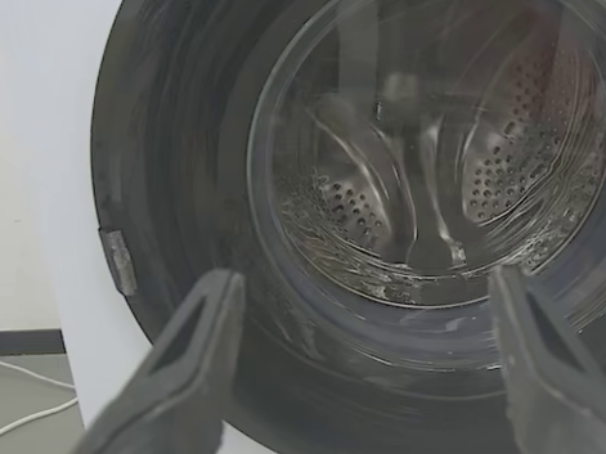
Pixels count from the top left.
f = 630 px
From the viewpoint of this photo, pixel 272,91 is 442 mm away.
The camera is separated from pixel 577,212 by 501 mm.
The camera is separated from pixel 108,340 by 504 mm.
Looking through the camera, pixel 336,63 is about 451 mm away.
